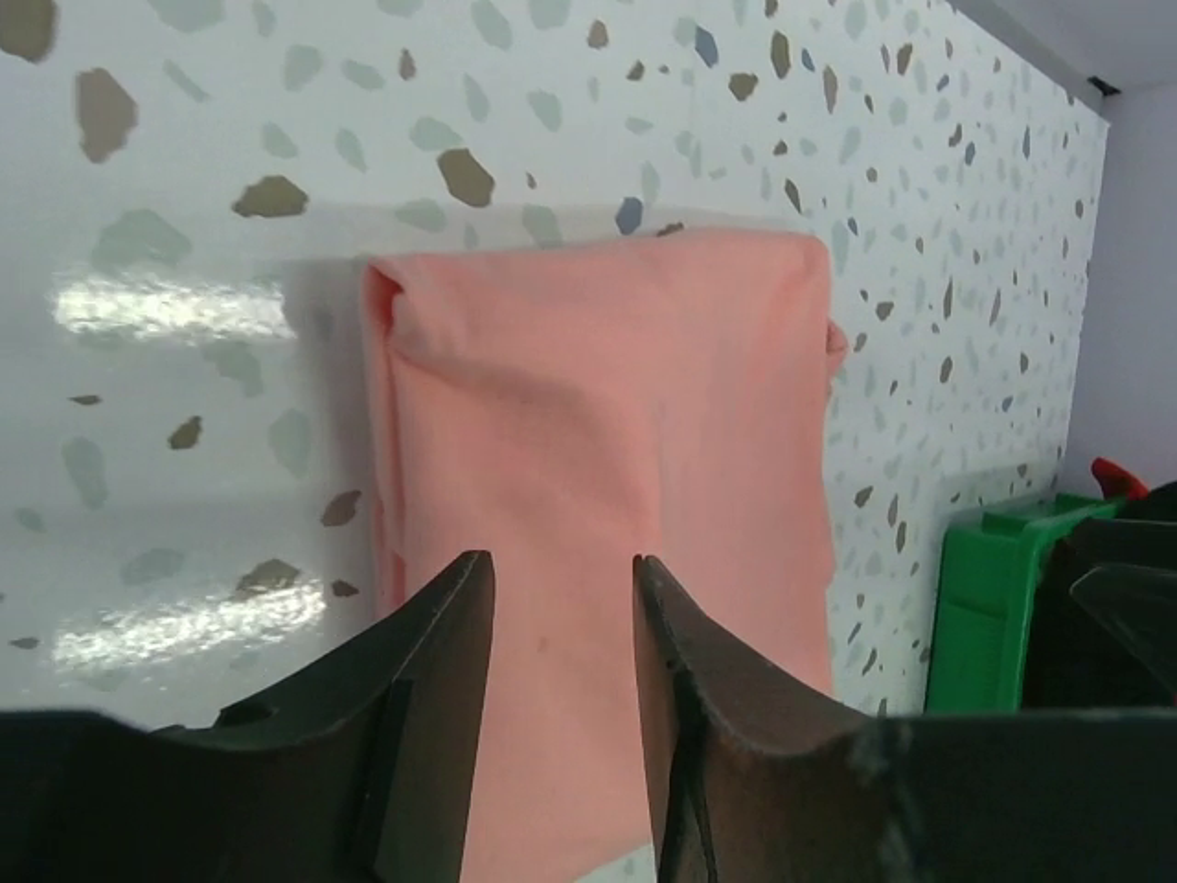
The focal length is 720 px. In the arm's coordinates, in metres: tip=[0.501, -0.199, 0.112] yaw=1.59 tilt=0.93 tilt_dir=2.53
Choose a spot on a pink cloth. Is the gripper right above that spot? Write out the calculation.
Pink cloth: at (591, 405)
Going straight down, the gripper lands at: (426, 512)
Gap right in the image ≈ 0.043 m
Gap up in the image ≈ 0.028 m
Image right, in the arm's axes = (cos(yaw), sin(yaw)) = (cos(1.59), sin(1.59)) = (-0.019, 1.000)
Image up, in the arm's axes = (-sin(yaw), cos(yaw)) = (-1.000, -0.019)
Move = gap right × image right + gap up × image up = 0.043 × (-0.019, 1.000) + 0.028 × (-1.000, -0.019) = (-0.029, 0.042) m
Target = tip + move = (0.501, -0.199) + (-0.029, 0.042) = (0.472, -0.157) m
Distance to move = √((-0.029)² + 0.042²) = 0.051 m
Lined up (within 0.02 m)? 0.051 ≥ 0.02, so no
